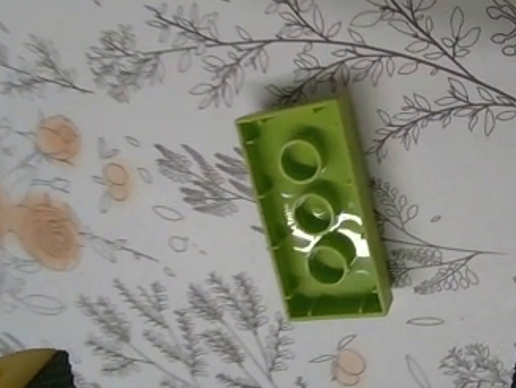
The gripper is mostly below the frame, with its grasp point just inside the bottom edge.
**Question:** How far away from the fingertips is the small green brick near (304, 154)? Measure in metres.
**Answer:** 0.091 m

